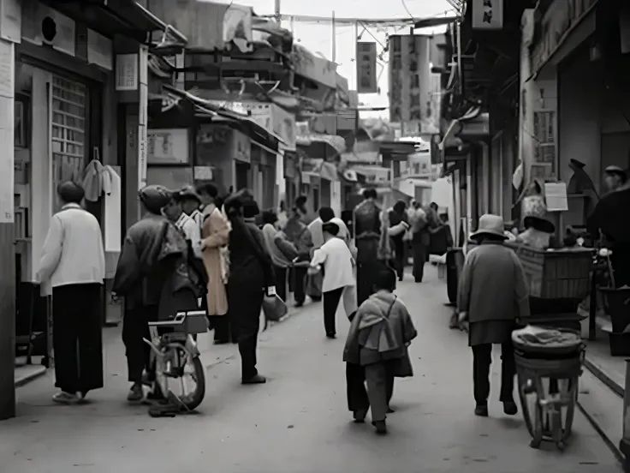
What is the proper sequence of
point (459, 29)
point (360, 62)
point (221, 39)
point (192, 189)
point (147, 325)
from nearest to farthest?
point (147, 325) → point (192, 189) → point (459, 29) → point (221, 39) → point (360, 62)

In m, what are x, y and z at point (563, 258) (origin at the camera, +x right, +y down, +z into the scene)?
(2.63, 0.23, 10.01)

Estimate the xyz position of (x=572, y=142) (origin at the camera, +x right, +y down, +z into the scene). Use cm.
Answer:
(415, -151, 1526)

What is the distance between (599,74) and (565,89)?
591 millimetres

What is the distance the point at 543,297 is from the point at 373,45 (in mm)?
23800

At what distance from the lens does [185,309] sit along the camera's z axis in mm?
8695

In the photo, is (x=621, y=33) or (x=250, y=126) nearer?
(x=621, y=33)

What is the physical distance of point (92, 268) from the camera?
893cm

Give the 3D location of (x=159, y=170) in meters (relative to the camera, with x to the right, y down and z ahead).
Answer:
(-3.59, -1.53, 21.86)

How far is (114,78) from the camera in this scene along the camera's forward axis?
1497cm

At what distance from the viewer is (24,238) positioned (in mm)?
12562

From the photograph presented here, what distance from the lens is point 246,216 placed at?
33.6 feet

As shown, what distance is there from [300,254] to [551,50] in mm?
6560

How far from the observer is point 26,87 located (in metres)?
12.5

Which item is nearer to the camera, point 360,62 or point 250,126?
point 250,126

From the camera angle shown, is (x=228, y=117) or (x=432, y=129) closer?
(x=228, y=117)

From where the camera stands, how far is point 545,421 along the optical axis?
23.8 feet

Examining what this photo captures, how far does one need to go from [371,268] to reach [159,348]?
24.7 feet

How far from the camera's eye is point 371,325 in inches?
304

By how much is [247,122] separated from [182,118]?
9.01 ft

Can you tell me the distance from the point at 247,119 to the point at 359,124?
23.5 metres

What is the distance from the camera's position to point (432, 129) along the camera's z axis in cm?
3728

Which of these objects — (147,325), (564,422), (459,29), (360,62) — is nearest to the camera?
(564,422)
